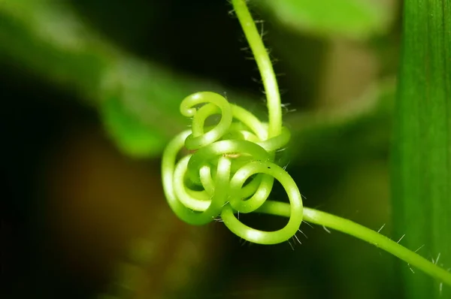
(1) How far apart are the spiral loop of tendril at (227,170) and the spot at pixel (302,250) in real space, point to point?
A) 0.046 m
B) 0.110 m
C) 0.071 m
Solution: A) 0.046 m
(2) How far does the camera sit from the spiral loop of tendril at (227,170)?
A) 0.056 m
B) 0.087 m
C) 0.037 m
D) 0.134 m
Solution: B) 0.087 m
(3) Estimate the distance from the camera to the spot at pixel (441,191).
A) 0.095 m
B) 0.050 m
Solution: A) 0.095 m
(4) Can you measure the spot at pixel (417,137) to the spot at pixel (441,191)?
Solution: 0.006 m
